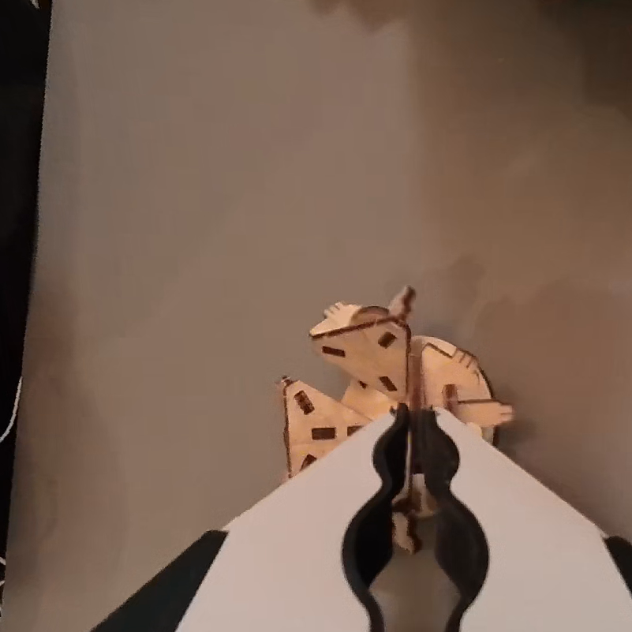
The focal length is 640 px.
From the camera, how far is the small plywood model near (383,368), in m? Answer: 0.172m
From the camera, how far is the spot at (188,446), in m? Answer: 0.250m
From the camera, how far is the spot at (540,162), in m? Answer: 0.176m
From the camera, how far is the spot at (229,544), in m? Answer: 0.090m
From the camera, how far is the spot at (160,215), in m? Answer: 0.281m
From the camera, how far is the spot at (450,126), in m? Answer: 0.197m
